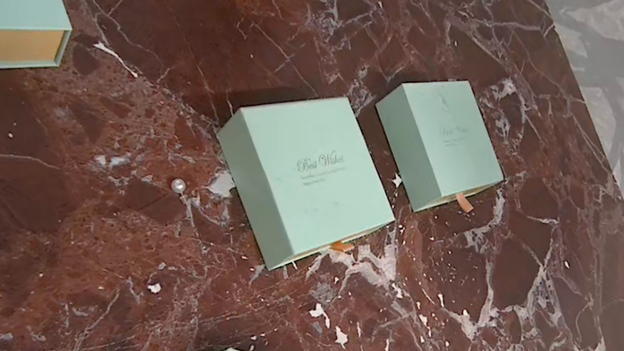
Q: The box located at column 295, row 150 — how wide is it in reality? I need it in inches.
A: 3.7 in
